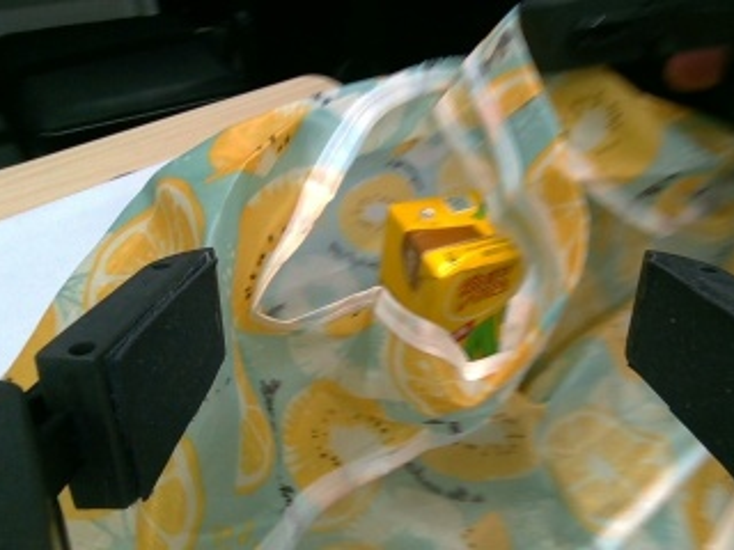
### Pixel <691, 134> or pixel <115, 393>: which one is farther away from the camera?
A. pixel <691, 134> B. pixel <115, 393>
A.

### Is pixel <102, 21> more remote from the camera than pixel <505, 104>?
A. No B. Yes
B.

### Does pixel <703, 528> fall at a range of less than 300mm from the camera?
A. No B. Yes
B.

### Looking at this photo, what's the depth of pixel <8, 76>?
A. 1435mm B. 571mm C. 2273mm D. 905mm
D.

